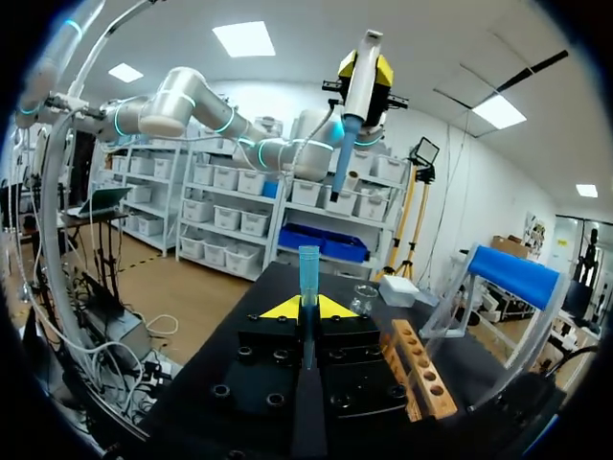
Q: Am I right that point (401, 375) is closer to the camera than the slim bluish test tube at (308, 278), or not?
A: No
